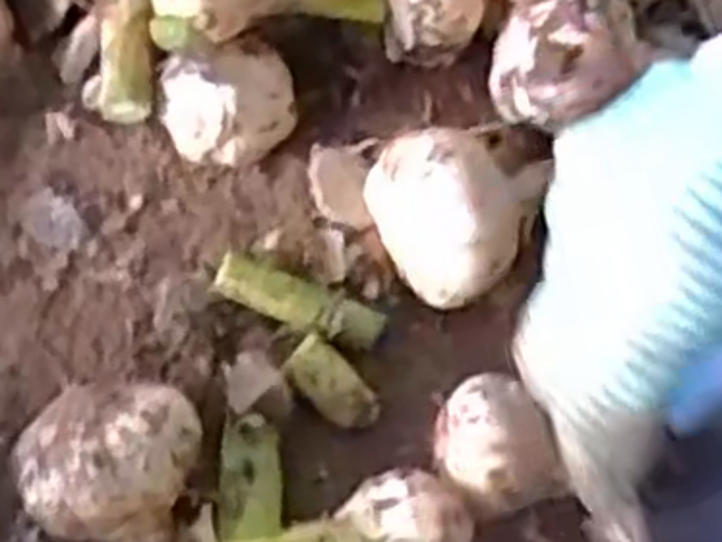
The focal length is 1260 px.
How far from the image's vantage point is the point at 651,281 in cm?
22.8

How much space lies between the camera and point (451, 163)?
0.400 m

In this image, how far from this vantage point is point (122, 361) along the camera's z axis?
431mm

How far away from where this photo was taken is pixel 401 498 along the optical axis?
37.4 centimetres

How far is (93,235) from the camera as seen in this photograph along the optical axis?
0.450 m

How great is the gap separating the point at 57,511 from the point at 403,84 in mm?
203

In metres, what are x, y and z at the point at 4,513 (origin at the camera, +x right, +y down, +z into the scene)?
(-0.118, 0.081, 0.417)

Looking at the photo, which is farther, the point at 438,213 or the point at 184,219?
the point at 184,219

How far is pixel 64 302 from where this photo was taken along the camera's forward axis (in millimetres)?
441

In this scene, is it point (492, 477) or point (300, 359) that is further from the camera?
point (300, 359)

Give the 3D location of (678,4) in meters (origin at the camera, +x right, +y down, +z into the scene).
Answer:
(0.116, -0.097, 0.462)

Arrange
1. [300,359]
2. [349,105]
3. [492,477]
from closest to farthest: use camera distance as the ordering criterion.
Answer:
[492,477] < [300,359] < [349,105]

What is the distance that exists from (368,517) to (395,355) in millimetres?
83

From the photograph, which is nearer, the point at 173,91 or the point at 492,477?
the point at 492,477

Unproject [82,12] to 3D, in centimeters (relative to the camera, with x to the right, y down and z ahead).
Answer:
(-10.0, -9.3, 45.8)

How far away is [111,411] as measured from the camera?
14.47 inches

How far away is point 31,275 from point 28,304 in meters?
0.011

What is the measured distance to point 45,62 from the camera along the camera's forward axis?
467 millimetres

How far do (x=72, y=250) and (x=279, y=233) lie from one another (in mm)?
74

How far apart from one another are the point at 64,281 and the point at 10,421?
0.052 meters

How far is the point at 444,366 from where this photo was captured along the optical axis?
44.5 centimetres

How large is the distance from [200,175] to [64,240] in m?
0.054

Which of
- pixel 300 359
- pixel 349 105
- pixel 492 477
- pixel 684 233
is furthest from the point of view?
pixel 349 105
